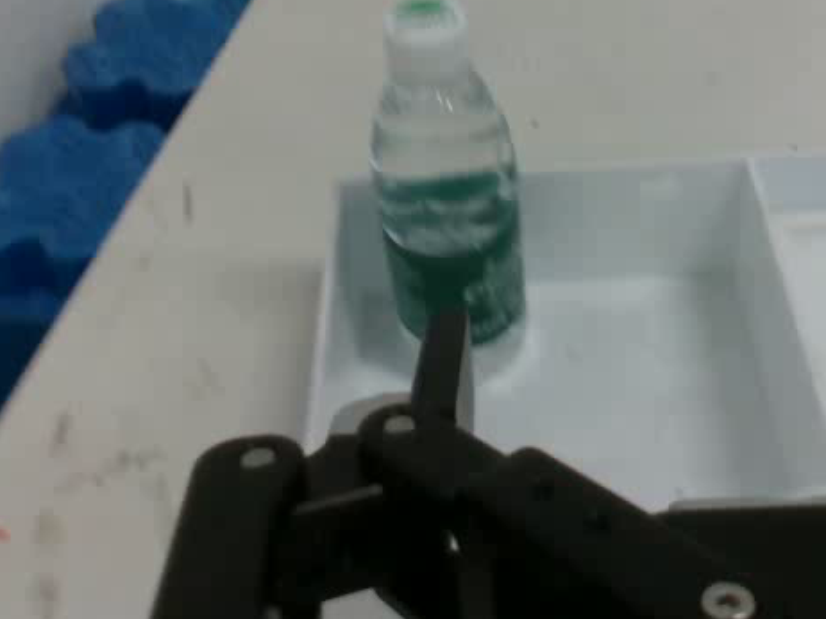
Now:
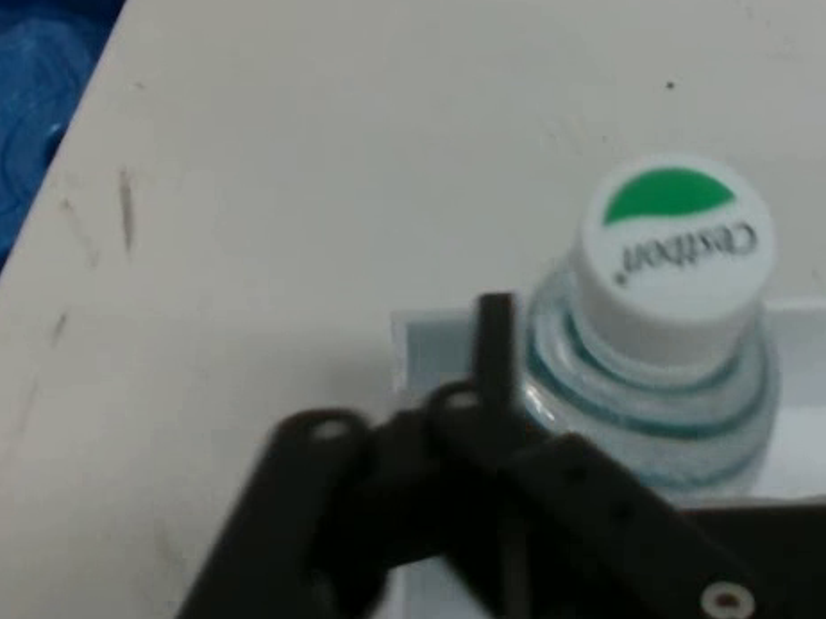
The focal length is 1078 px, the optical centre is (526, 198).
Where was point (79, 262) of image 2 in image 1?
[156, 229]
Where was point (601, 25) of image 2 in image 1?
[492, 96]
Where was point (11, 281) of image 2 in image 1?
[114, 240]
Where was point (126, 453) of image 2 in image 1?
[180, 322]
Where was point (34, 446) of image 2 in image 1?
[124, 320]
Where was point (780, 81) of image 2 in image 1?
[605, 119]
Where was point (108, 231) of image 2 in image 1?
[174, 214]
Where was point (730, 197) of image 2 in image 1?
[441, 9]
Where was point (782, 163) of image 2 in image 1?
[602, 161]
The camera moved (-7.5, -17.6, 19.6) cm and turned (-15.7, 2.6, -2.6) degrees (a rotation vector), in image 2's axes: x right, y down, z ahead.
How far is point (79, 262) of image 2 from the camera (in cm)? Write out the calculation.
In image 1: (156, 229)
Lens distortion: small
Without the rotation = (156, 229) rotated by (15.7, -2.6, 2.6) degrees = (93, -93)
Parallax in y = -93 - 262 = -355 px
Pixels from centre = -93 - 198 = -291 px
Depth = (focal length × move down - pixels from centre × move ahead) / parallax = (1078 × (-17.6) - (-291) × 19.6) / (-355) = (-18972.8 - (-5703.6)) / (-355) = -13269.2 / (-355) = 37.4 cm
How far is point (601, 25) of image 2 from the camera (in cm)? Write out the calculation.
In image 1: (492, 96)
Lens distortion: small
Without the rotation = (492, 96) rotated by (15.7, -2.6, 2.6) degrees = (451, -221)
Parallax in y = -221 - 25 = -246 px
Pixels from centre = -221 - 198 = -419 px
Depth = (focal length × move down - pixels from centre × move ahead) / parallax = (1078 × (-17.6) - (-419) × 19.6) / (-246) = (-18972.8 - (-8212.4)) / (-246) = -10760.4 / (-246) = 43.7 cm
